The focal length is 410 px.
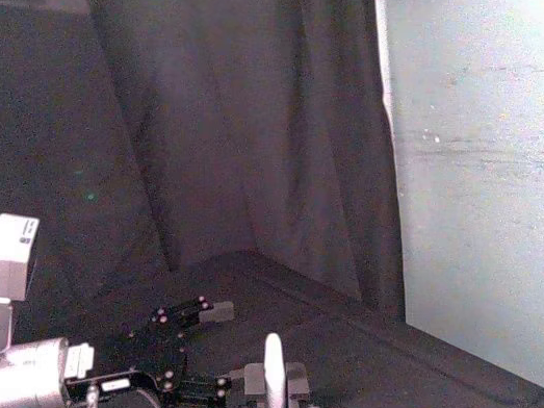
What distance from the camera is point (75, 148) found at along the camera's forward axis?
676 millimetres

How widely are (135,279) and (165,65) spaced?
406 mm

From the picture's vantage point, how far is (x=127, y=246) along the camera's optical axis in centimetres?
75.7

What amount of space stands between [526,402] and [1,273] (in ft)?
1.479

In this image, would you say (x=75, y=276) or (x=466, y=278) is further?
(x=466, y=278)

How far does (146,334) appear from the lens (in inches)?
14.06

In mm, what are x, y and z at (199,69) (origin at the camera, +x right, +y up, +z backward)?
(-132, 243, -743)

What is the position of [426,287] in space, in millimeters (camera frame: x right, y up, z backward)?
(325, -177, -872)

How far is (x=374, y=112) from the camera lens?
2.634 feet

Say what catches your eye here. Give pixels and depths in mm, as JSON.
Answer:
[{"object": "handle", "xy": [274, 383], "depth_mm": 144}]

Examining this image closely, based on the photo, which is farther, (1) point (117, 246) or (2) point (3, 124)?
(1) point (117, 246)

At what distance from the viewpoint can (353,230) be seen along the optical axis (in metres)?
0.883

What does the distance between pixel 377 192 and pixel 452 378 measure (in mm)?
461

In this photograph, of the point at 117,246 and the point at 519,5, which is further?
the point at 117,246

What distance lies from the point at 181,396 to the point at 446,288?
2.183 feet

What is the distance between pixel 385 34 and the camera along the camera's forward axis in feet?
2.587

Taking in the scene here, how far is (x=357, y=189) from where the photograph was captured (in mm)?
853

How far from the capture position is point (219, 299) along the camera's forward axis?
26.57 inches
